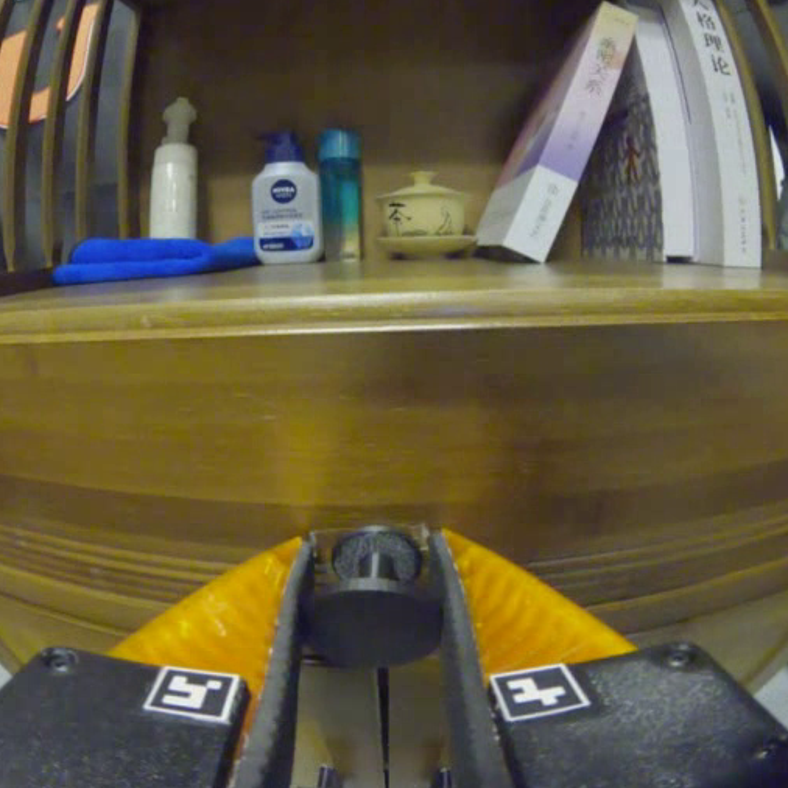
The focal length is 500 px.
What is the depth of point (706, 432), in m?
0.125
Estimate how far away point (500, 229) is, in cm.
30.9
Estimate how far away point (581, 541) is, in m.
0.135
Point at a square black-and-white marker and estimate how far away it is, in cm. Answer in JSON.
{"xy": [533, 692], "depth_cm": 5.8}
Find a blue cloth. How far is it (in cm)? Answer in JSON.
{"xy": [111, 260], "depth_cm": 32.3}
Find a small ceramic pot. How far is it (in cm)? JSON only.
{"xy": [422, 209], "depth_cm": 37.0}
